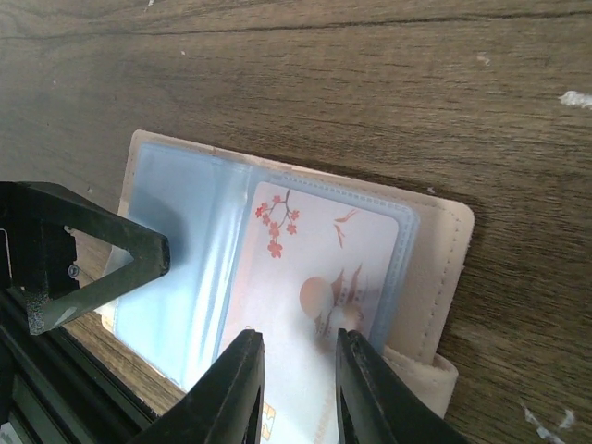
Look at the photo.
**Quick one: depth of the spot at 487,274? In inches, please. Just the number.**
4

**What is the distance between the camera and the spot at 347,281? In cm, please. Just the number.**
10

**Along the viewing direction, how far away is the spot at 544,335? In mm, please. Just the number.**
86

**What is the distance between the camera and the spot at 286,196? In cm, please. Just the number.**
12

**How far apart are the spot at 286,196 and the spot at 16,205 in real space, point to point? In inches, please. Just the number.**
5

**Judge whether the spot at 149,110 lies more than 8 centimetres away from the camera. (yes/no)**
Yes

